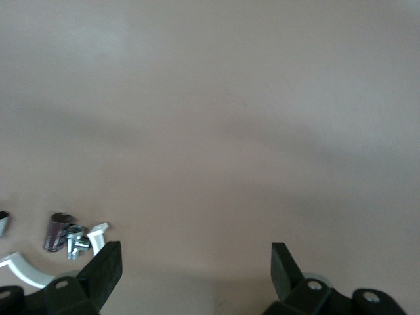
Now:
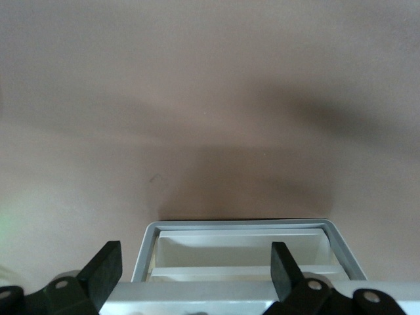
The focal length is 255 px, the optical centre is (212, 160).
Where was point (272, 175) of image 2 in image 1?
hidden
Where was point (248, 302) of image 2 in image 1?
out of view
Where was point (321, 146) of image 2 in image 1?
[338, 277]
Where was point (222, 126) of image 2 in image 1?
hidden
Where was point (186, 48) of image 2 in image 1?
[253, 226]
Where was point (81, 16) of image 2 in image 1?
[192, 211]
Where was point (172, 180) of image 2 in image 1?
[235, 304]
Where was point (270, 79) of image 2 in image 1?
[304, 240]
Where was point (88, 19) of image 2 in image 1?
[195, 212]
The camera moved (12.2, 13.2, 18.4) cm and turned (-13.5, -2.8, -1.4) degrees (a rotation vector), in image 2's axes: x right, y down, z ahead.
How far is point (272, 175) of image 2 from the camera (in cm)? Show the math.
Same point in image 1: hidden, so can't triangulate
Depth ≈ 35.5 cm
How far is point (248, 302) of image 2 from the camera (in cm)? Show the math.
Same point in image 1: out of view, so can't triangulate
Depth ≈ 13.9 cm
